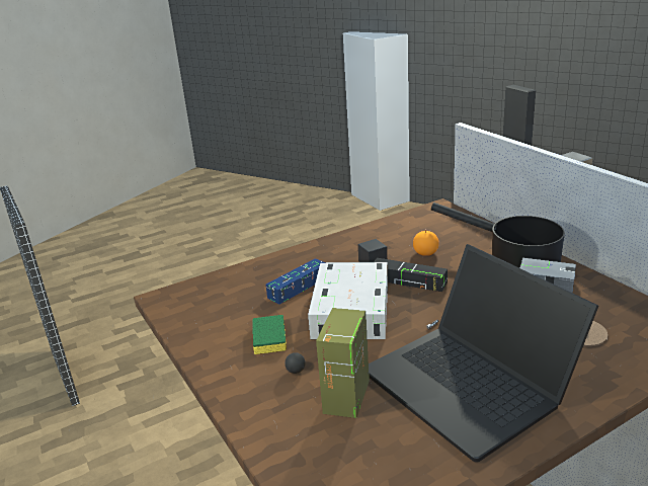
Seen from the camera, the spot at x=545, y=262 lies at a depth of 143 centimeters.
The distance between the lens and the box at x=294, y=281 is 151 centimeters.
Between the spot at x=313, y=410 and the spot at x=415, y=327, the one closer to the camera is the spot at x=313, y=410.
The distance between the lens and the laptop at x=490, y=355 is 123 centimeters.
distance from the laptop at x=490, y=355 to the box at x=294, y=281 is roughly 50 centimeters
From where the picture was taken, the ball at x=295, y=362 is about 124 centimeters away.
The spot at x=589, y=291 is at a depth of 145 centimeters.
